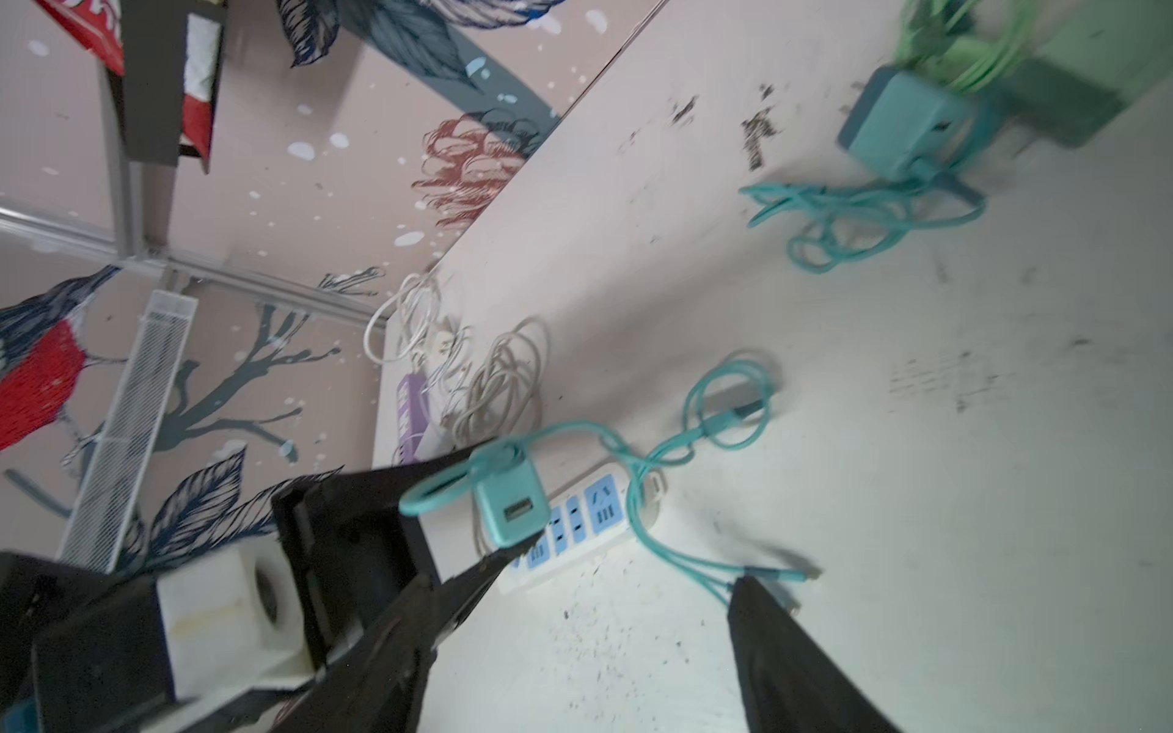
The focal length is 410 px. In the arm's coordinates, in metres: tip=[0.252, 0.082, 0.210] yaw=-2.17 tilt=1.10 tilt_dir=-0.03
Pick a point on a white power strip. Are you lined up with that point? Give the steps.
White power strip: at (572, 527)
Going straight down, the gripper lands at: (847, 558)
Gap right in the image: about -0.192 m
Gap up in the image: about 0.018 m
Image right, in the arm's axes = (cos(yaw), sin(yaw)) = (cos(-2.17), sin(-2.17)) = (-0.564, -0.826)
Image up, in the arm's axes = (-sin(yaw), cos(yaw)) = (0.826, -0.564)
Move = gap right * image right + gap up * image up = -0.192 * (-0.564, -0.826) + 0.018 * (0.826, -0.564) = (0.123, 0.148) m
Target = tip + move = (0.252, 0.082) + (0.123, 0.148) = (0.375, 0.230) m
Length of the move = sqrt(0.123^2 + 0.148^2) = 0.192 m
Lined up (within 0.02 m)? 0.192 >= 0.02, so no
